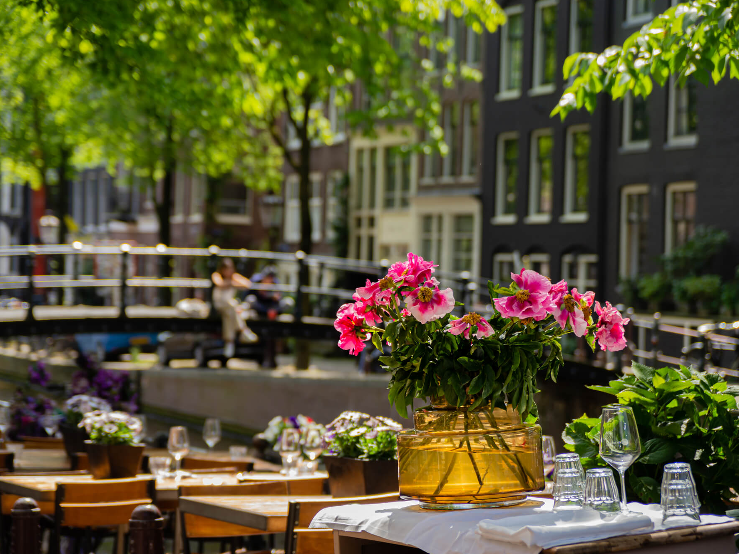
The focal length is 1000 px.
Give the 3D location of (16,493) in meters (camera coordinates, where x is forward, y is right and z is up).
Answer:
(4.49, -1.58, -0.97)

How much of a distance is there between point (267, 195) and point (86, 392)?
22140 millimetres

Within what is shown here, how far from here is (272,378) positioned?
1371 centimetres

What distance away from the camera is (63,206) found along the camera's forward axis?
22380mm

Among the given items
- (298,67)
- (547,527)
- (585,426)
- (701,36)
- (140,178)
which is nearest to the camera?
(547,527)

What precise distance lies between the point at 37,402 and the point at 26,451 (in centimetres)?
256

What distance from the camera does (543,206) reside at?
21.4m

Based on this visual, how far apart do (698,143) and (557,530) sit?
16013 mm

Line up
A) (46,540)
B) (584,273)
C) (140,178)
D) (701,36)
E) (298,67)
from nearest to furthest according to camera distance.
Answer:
1. (701,36)
2. (46,540)
3. (298,67)
4. (584,273)
5. (140,178)

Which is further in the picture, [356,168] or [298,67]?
[356,168]

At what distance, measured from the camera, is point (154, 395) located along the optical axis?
1523 centimetres

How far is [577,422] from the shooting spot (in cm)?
332

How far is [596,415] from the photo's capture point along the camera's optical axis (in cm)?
997

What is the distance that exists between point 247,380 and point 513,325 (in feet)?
38.0

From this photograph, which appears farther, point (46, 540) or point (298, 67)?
point (298, 67)

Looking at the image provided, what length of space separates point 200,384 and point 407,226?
39.6 ft

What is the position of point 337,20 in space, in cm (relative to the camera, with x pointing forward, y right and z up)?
(1026, -33, 264)

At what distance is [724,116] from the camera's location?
48.5ft

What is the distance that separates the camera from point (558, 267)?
20.5 m

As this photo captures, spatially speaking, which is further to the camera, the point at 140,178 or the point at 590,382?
the point at 140,178

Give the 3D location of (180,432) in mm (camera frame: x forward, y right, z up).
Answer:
(5083, -964, -790)

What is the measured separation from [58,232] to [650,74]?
20.2 m

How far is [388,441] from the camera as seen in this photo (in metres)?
4.00
